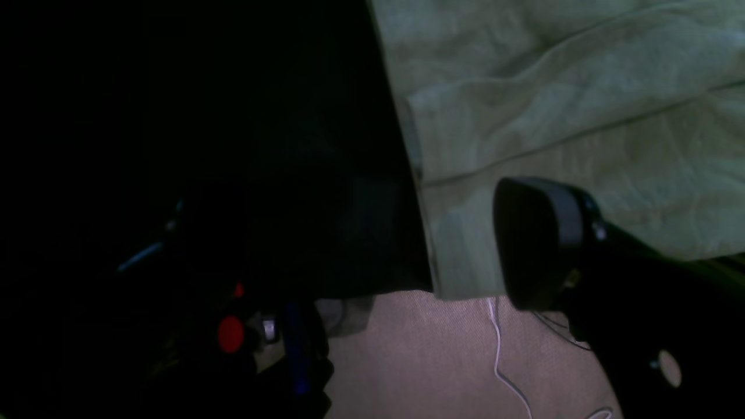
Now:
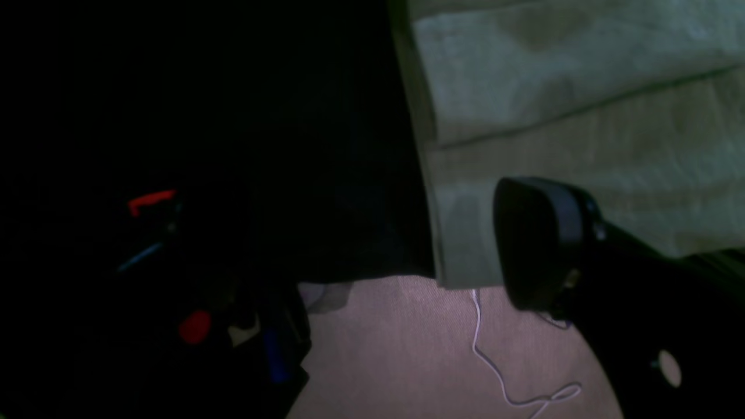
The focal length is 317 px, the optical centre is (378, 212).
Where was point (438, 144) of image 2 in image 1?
[429, 178]
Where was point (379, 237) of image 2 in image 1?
[384, 257]
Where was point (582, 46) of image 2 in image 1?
[541, 95]
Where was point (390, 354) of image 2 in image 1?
[411, 378]
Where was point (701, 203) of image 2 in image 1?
[659, 220]
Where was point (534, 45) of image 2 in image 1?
[502, 95]
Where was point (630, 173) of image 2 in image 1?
[593, 196]
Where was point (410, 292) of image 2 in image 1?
[428, 314]
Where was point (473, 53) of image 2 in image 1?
[453, 104]
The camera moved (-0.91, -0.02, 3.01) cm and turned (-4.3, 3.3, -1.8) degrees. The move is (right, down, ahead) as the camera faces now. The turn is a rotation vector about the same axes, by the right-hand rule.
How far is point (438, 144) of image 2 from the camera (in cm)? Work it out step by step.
Match in image 1: (429, 178)
Lens distortion: small
Corrected for the turn = (429, 178) rotated by (4.3, -3.3, 1.8) degrees = (412, 155)
Parallax in x = 412 - 438 = -26 px
Pixels from centre = 412 - 378 = 34 px
Depth = (focal length * move right - pixels from centre * move ahead) / parallax = (317 * (-0.91) - 34 * 3.01) / (-26) = (-288.47 - 102.34) / (-26) = -390.81 / (-26) = 15.0 cm
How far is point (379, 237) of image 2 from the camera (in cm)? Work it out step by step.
Match in image 1: (384, 257)
Lens distortion: small
Corrected for the turn = (384, 257) rotated by (4.3, -3.3, 1.8) degrees = (365, 233)
Parallax in x = 365 - 379 = -14 px
Pixels from centre = 365 - 378 = -13 px
Depth = (focal length * move right - pixels from centre * move ahead) / parallax = (317 * (-0.91) - (-13) * 3.01) / (-14) = (-288.47 - (-39.13)) / (-14) = -249.34 / (-14) = 17.8 cm
